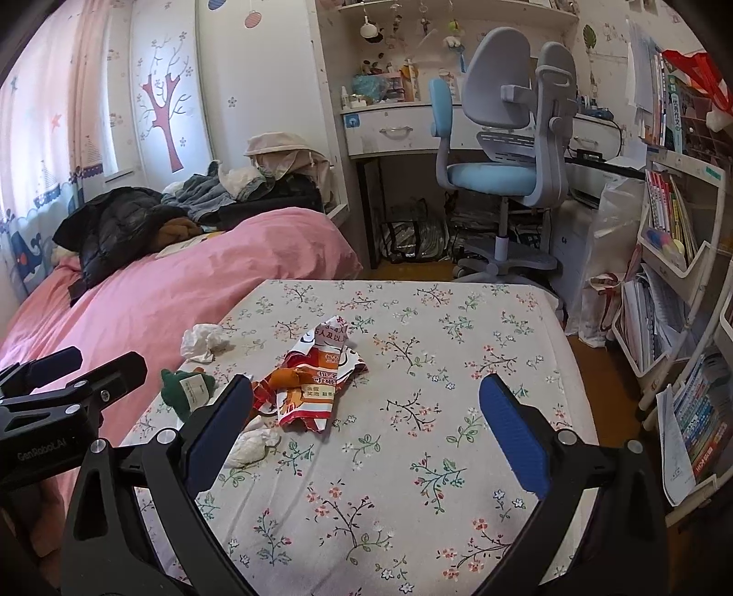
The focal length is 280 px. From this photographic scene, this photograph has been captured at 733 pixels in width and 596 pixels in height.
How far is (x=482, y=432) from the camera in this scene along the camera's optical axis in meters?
0.214

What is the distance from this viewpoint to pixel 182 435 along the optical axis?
2.60 inches

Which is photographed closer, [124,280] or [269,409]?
[269,409]

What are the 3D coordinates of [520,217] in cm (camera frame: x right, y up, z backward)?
(80.6, 41.6, -126.4)

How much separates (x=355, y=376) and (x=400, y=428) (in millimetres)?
84

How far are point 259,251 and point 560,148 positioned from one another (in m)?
0.781

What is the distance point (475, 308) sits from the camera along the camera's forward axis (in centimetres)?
36.5

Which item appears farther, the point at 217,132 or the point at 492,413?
the point at 217,132

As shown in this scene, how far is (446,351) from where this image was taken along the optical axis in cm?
31.0

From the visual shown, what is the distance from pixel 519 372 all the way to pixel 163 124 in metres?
1.802

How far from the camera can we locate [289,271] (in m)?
0.587

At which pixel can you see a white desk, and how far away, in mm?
(399, 133), 964 mm

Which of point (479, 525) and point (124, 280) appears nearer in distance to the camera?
point (479, 525)

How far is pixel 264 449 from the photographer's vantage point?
22.3cm

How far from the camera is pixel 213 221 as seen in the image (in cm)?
83.6

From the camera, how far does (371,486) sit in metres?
0.190

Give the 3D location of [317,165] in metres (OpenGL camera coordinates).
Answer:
(-0.176, 0.493, -0.965)

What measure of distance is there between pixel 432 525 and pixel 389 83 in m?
1.524
